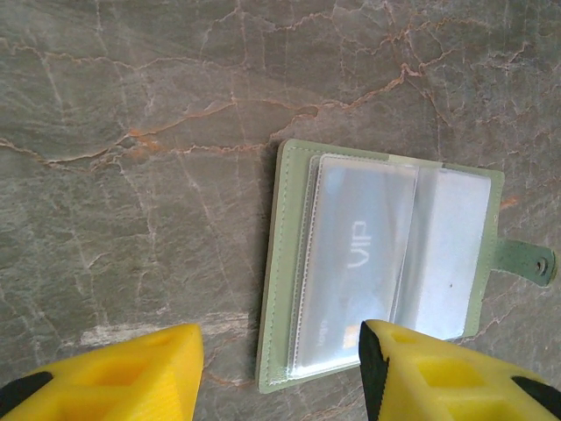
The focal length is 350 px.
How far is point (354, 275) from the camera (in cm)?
15.2
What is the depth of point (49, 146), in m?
0.099
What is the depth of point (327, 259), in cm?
14.3
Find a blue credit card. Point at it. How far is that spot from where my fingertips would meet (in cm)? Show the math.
Where the fingertips would meet: at (280, 339), depth ≈ 9.4 cm
Blue credit card: at (363, 196), depth ≈ 14.6 cm
Ahead = object depth − fingertip depth = 14.6 − 9.4 = 5.2 cm
Right of the fingertips ≈ 3.6 cm
Down from the fingertips ≈ -4.1 cm
Straight-line distance = √(ahead² + right² + down²) = √(5.2² + 3.6² + (-4.1)²) = 7.5 cm
